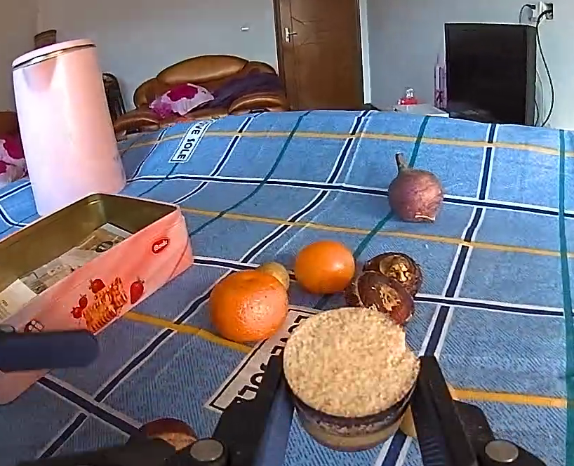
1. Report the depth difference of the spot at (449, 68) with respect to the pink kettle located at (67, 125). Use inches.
60.6 inches
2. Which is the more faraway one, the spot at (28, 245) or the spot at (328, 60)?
The spot at (328, 60)
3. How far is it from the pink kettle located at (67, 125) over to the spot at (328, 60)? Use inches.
167.8 inches
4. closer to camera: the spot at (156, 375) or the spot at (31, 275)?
The spot at (156, 375)
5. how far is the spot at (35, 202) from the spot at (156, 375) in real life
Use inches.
16.9 inches
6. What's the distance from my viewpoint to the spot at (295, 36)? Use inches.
165.0 inches
